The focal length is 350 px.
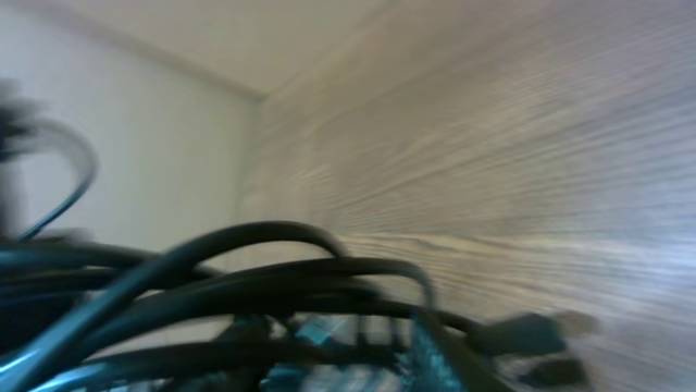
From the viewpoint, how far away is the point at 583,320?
0.25 metres

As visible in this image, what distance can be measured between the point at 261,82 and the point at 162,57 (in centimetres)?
24.2

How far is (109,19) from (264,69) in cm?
33.4

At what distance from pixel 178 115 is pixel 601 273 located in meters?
0.93

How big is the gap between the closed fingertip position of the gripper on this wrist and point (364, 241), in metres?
0.39

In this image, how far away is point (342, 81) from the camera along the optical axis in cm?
64.6

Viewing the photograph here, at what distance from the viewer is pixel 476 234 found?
13.38 inches

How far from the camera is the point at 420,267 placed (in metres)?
0.39

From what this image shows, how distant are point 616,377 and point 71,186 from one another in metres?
0.98

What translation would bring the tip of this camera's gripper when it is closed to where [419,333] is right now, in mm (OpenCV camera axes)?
(18, -1, -10)

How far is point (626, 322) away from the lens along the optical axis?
0.758ft

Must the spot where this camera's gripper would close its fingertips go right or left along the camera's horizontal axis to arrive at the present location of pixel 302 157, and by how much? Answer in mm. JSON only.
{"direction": "left", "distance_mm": 84}

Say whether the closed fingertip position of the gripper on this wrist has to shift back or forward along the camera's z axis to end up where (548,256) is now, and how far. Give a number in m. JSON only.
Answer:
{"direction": "forward", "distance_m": 0.186}

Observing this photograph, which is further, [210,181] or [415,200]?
[210,181]

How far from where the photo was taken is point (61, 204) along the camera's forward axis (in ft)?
2.54

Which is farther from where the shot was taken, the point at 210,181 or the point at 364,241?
the point at 210,181

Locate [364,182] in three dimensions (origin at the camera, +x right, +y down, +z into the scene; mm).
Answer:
(29, -17, 512)

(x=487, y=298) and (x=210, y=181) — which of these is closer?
(x=487, y=298)

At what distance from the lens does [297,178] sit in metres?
0.70

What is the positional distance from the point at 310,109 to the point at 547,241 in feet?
1.80

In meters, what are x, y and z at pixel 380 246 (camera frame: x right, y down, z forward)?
(0.045, 0.067, 0.452)

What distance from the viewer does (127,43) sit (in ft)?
2.71

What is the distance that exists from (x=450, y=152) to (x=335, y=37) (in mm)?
403

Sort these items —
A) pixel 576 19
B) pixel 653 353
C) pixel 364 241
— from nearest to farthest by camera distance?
pixel 653 353 < pixel 576 19 < pixel 364 241

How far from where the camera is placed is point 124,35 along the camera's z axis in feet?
2.61

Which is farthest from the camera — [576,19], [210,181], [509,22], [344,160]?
[210,181]

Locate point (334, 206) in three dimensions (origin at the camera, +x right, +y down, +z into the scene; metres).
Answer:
(-0.017, 0.020, 0.565)
